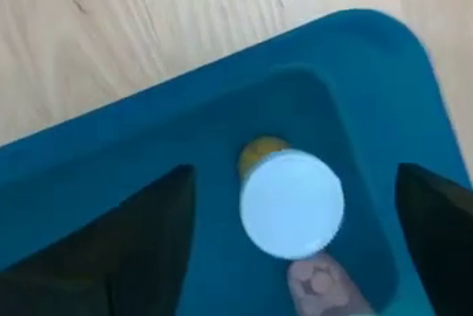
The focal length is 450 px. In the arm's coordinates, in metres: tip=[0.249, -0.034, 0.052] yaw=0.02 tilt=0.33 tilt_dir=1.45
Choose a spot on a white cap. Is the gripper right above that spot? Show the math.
White cap: pixel (291, 189)
Where the gripper would land: (295, 179)
Offset right in the image ≈ -0.001 m
Offset up in the image ≈ -0.002 m
Image right, in the arm's axes = (cos(yaw), sin(yaw)) = (cos(0.02), sin(0.02)) = (1.000, 0.020)
Image up, in the arm's axes = (-sin(yaw), cos(yaw)) = (-0.020, 1.000)
Move = offset right · image right + offset up · image up = -0.001 · (1.000, 0.020) + (-0.002) · (-0.020, 1.000) = (-0.001, -0.002) m
Goal = tip + move = (0.249, -0.034) + (-0.001, -0.002) = (0.248, -0.036) m
Length of the move = √((-0.001)² + (-0.002)²) = 0.002 m
Lined up (within 0.02 m)? 0.002 < 0.02, so yes
